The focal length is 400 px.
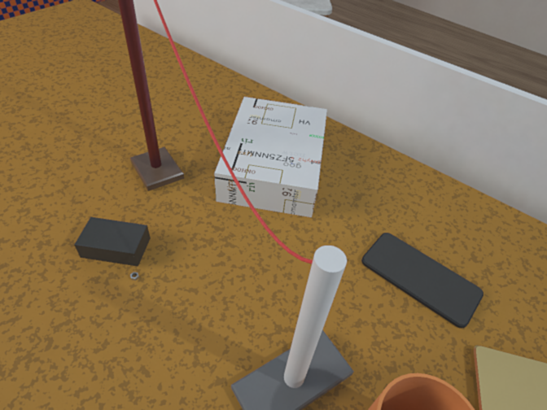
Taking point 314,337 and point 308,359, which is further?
point 308,359

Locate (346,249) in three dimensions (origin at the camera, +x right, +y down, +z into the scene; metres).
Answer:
(0.107, 0.065, 0.590)

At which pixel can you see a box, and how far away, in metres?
(273, 157), 0.624 metres

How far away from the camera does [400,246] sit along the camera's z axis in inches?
23.25

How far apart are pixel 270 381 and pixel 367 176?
39.9 cm

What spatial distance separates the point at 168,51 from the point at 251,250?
2.036 feet

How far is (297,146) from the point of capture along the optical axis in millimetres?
647

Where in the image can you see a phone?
[424, 279]

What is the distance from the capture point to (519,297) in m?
0.556

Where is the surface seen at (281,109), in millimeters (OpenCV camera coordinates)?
(14, -171, 716)

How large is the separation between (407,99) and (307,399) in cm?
67.2

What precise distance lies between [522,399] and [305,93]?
2.635 feet

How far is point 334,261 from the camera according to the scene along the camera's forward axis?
10.91 inches

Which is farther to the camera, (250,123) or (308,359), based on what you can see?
(250,123)

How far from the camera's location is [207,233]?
590 millimetres

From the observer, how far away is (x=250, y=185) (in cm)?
59.7

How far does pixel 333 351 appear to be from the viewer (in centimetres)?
46.7

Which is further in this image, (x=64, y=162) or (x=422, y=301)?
(x=64, y=162)

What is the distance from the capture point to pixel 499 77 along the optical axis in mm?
2480
